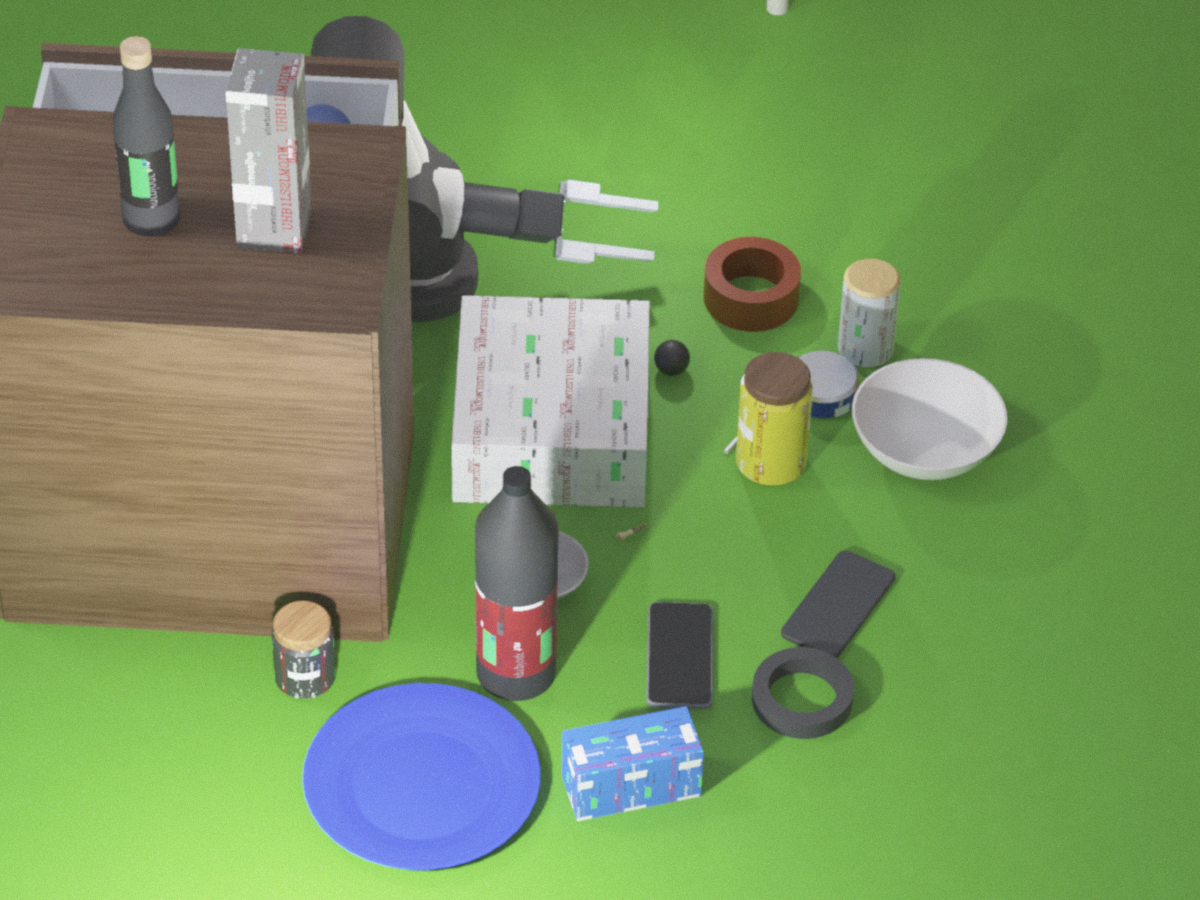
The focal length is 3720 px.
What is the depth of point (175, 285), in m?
3.797
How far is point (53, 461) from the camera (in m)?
3.915
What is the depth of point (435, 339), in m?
4.425
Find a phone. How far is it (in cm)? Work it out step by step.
Pixel: (680, 655)
Endpoints: (647, 655), (712, 655)
Size in pixels = 712 − 647 = 65 px
Physical size ≈ 7.1 cm
Depth = focal length × physical size ÷ size in pixels = 3720 × 7.1 ÷ 65 = 406.3 cm
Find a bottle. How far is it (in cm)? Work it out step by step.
Pixel: (516, 591)
Endpoints: (475, 583), (557, 583)
Size in pixels = 557 − 475 = 82 px
Physical size ≈ 8.7 cm
Depth = focal length × physical size ÷ size in pixels = 3720 × 8.7 ÷ 82 = 394.7 cm
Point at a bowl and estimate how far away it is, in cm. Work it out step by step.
Pixel: (929, 418)
Endpoints: (853, 419), (1006, 419)
Size in pixels = 1006 − 853 = 153 px
Physical size ≈ 17.6 cm
Depth = focal length × physical size ÷ size in pixels = 3720 × 17.6 ÷ 153 = 427.9 cm
